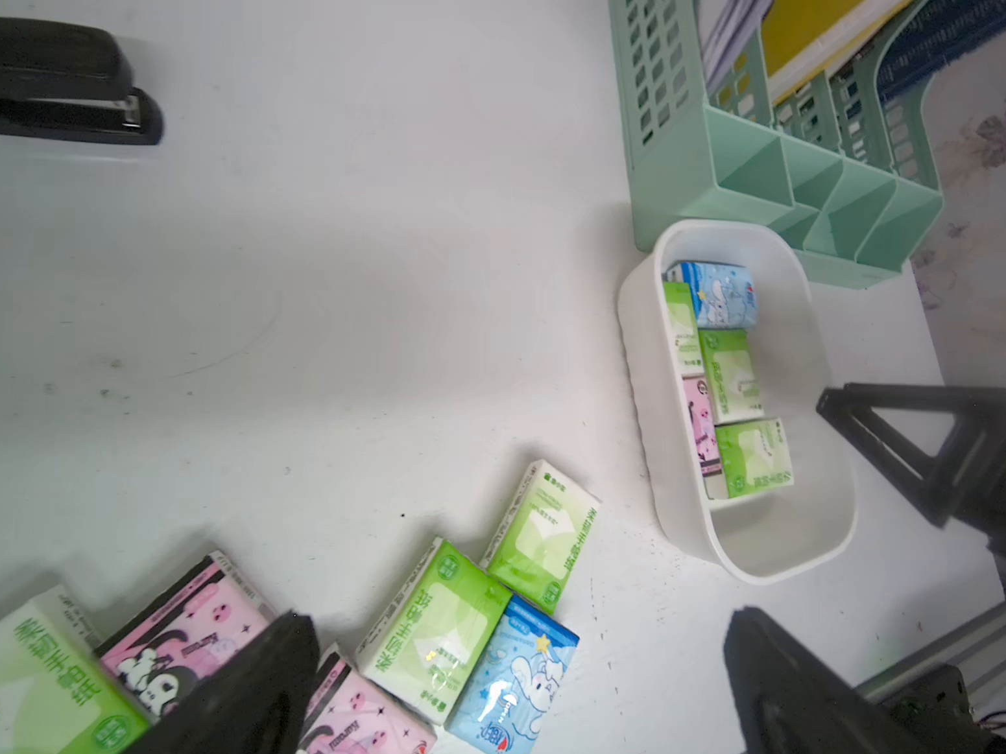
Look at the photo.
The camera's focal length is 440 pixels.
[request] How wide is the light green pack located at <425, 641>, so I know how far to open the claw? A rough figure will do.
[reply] approximately 6 cm
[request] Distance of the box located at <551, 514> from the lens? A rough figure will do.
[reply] approximately 28 cm
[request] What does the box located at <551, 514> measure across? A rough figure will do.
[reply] approximately 5 cm
